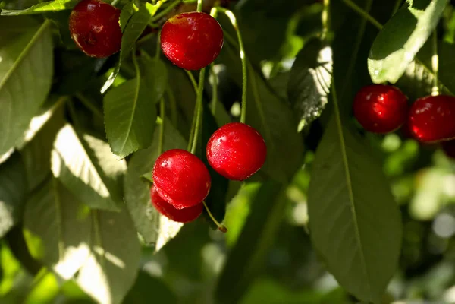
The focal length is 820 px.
the red cherry located at (192, 39) camera depth (centimeters): 26.6
camera depth of the sunlit leaf located at (58, 229) (centimeters): 35.2
closer: the cherry stem located at (242, 58) or the green leaf located at (268, 121): cherry stem
point (257, 254) compared to point (426, 76), nearer: point (426, 76)
point (65, 111) depth (from camera) (centimeters): 36.1
